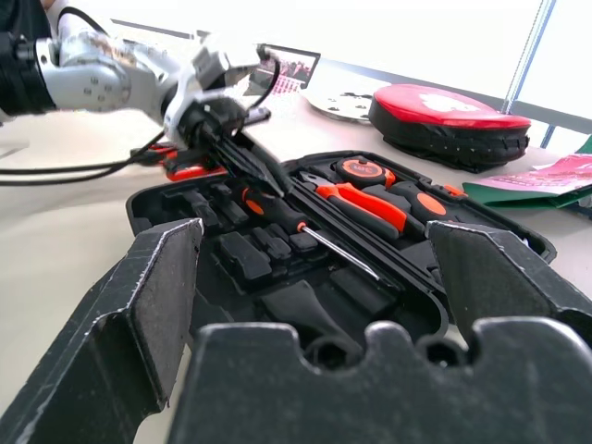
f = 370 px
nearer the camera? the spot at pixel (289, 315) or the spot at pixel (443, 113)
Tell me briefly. the spot at pixel (289, 315)
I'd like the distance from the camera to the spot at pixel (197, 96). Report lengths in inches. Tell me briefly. It's about 11.8 inches away.
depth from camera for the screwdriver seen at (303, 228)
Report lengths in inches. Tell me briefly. Approximately 11.4 inches.
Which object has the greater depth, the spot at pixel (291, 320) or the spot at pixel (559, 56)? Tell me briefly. That would be the spot at pixel (559, 56).
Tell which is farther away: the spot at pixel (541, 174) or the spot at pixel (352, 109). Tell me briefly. I'd go with the spot at pixel (352, 109).
